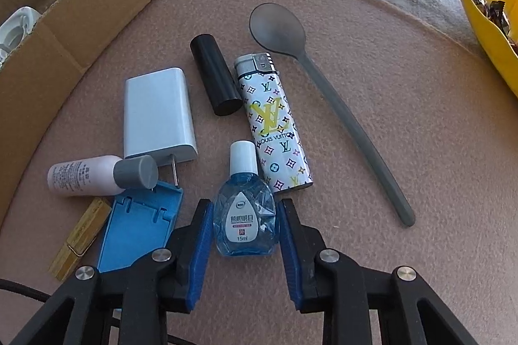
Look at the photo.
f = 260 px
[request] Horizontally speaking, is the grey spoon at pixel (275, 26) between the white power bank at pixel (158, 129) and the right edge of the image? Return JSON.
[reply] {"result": "yes"}
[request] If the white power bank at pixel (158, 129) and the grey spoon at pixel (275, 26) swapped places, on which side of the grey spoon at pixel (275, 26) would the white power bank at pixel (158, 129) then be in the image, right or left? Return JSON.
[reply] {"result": "right"}
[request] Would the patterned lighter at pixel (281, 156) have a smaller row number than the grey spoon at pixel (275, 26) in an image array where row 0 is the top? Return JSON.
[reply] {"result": "no"}
